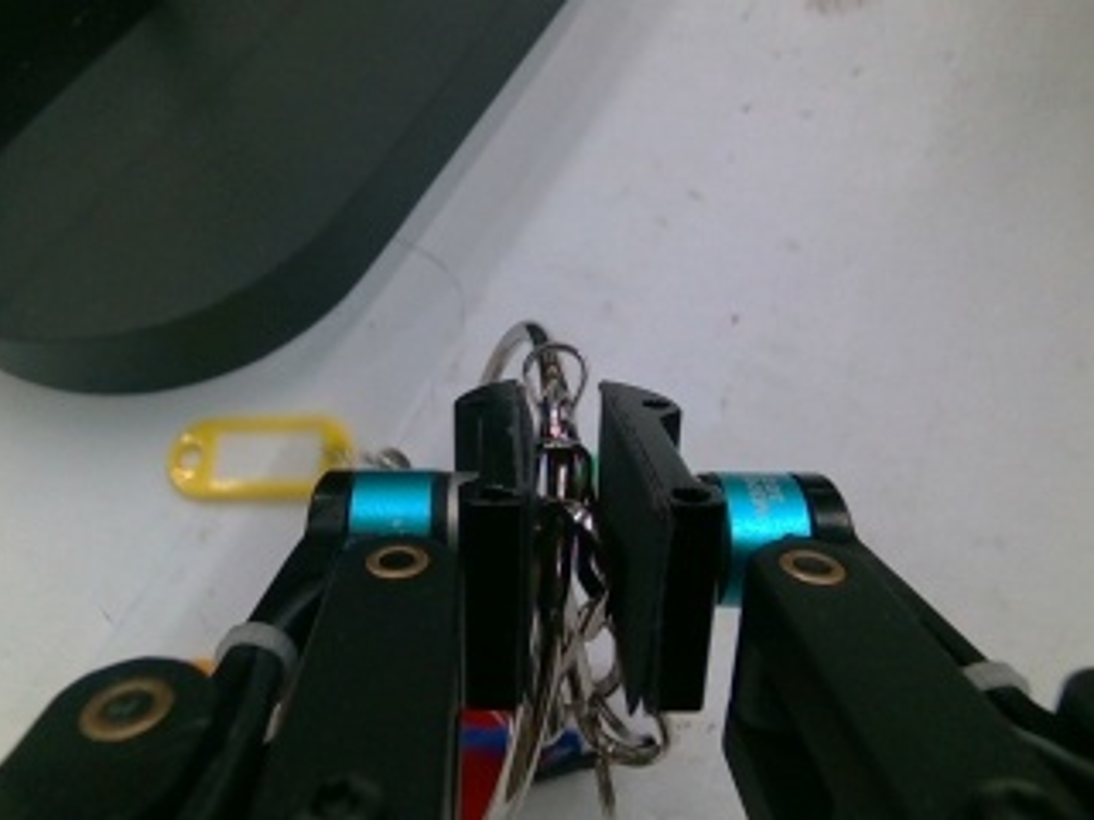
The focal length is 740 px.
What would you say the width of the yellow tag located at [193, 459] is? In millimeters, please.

Somewhere near 21 millimeters.

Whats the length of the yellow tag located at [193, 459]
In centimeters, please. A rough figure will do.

5 centimeters, roughly.

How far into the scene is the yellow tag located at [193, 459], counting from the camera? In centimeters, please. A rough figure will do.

Maybe 19 centimeters.

